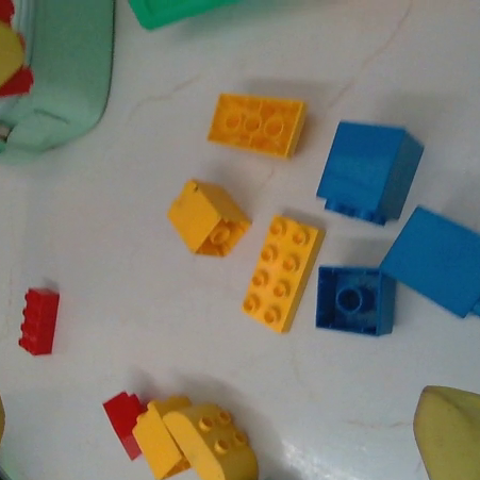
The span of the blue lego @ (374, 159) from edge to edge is 0.04 meters.
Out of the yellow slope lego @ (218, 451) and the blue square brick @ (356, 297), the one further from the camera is the yellow slope lego.
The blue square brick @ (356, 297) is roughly 0.04 meters across.
